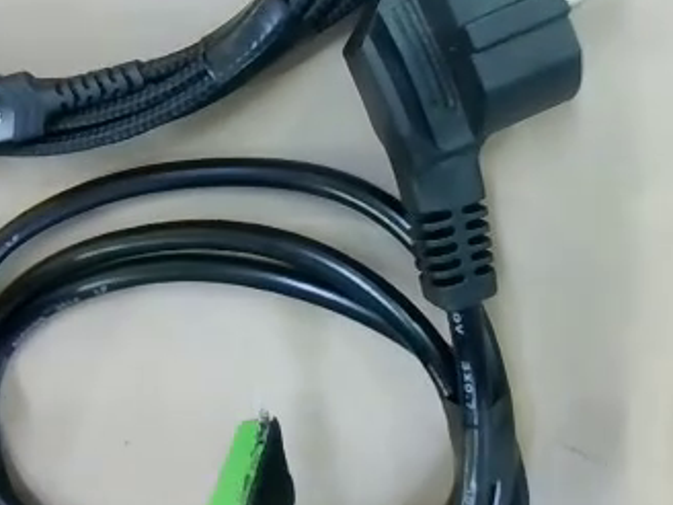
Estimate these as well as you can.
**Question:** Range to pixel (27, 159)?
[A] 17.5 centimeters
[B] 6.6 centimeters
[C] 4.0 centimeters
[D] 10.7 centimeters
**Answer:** [A]

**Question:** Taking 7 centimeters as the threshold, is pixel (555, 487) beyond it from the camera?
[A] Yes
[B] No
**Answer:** [A]

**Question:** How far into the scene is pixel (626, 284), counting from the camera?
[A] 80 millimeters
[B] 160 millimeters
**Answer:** [B]

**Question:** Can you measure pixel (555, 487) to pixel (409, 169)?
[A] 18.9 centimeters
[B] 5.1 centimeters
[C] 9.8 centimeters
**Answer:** [C]

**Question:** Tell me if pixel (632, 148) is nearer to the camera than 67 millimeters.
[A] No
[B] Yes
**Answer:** [A]

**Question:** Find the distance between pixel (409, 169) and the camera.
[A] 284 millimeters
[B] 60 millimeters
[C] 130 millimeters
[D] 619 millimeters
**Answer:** [C]

